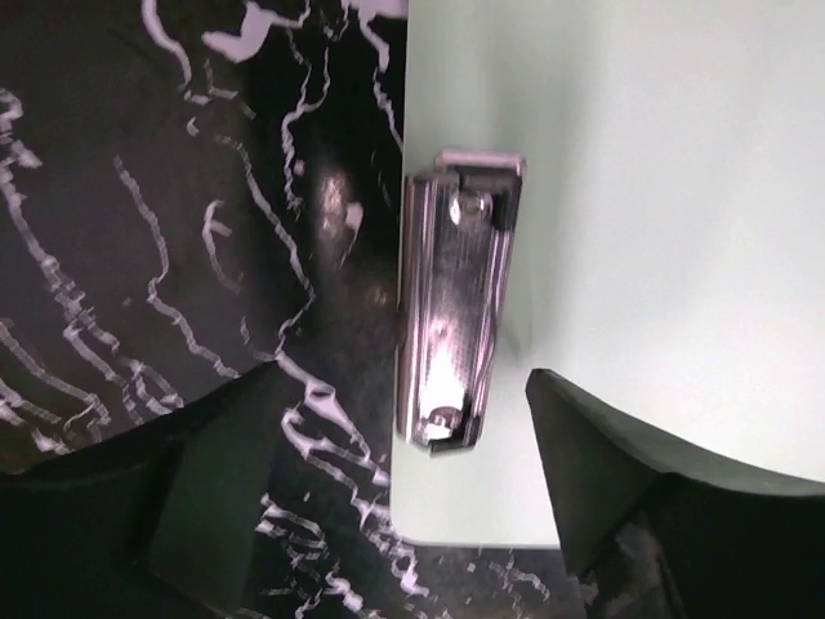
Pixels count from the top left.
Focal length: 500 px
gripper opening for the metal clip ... 2.9 cm
